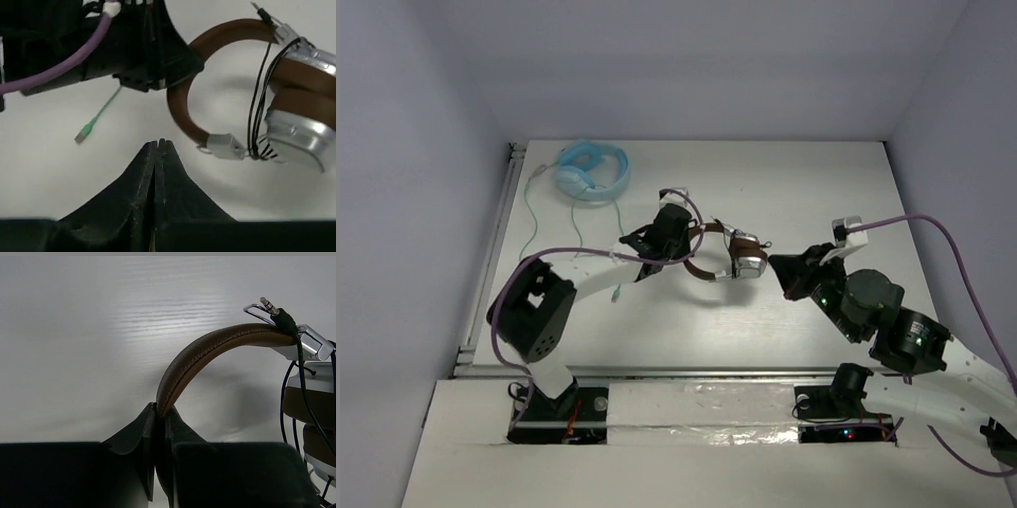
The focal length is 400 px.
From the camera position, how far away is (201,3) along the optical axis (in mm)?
582

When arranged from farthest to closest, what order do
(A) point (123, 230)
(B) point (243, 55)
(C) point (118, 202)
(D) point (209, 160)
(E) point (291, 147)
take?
(B) point (243, 55) > (D) point (209, 160) > (E) point (291, 147) > (C) point (118, 202) > (A) point (123, 230)

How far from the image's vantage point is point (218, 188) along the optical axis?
1.488 ft

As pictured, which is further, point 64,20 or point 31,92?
point 31,92

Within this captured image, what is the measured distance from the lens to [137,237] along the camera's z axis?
0.129 ft

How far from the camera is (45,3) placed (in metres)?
0.265

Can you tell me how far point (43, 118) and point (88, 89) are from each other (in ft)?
0.285

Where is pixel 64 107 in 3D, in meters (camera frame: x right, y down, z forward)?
(-0.160, -0.029, 0.612)

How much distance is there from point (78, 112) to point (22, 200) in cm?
14.8

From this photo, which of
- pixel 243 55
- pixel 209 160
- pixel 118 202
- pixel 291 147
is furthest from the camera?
pixel 243 55

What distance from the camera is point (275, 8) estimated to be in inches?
20.56

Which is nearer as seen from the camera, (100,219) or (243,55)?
(100,219)

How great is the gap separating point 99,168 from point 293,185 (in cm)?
25.3

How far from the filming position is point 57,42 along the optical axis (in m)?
0.292

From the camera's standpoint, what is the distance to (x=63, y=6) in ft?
0.892

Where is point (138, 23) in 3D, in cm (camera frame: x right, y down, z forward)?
(-2.7, -9.3, 35.2)

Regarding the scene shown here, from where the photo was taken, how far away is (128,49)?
352 mm

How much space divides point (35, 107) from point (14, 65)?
0.361 m

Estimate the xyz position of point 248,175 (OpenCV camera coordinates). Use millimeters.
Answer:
(90, 55, 446)

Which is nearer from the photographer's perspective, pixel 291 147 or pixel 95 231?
pixel 95 231

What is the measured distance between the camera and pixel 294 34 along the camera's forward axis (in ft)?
1.208

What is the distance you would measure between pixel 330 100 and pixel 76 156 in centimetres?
36.4

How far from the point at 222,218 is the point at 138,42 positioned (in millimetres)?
297
